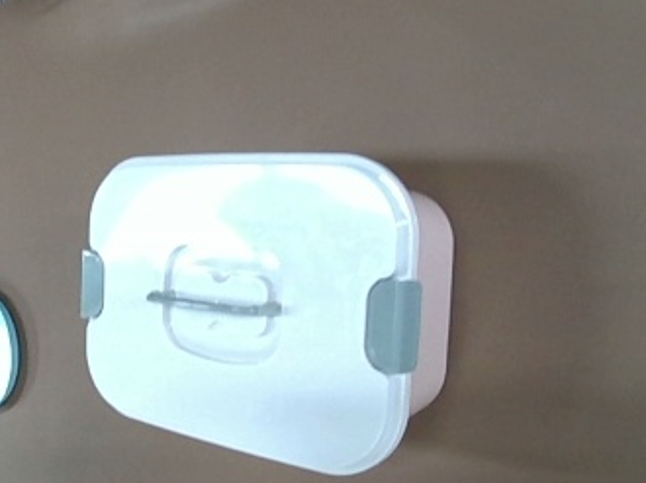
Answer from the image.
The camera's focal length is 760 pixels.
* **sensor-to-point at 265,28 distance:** 78.0 centimeters.
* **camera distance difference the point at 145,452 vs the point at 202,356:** 25.1 centimeters.
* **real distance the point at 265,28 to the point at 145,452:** 50.4 centimeters.
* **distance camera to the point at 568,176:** 62.8 centimeters.
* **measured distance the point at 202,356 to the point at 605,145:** 36.0 centimeters.
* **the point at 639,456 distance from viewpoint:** 60.1 centimeters.
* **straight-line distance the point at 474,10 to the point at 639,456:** 38.2 centimeters.
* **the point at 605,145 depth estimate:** 61.3 centimeters.
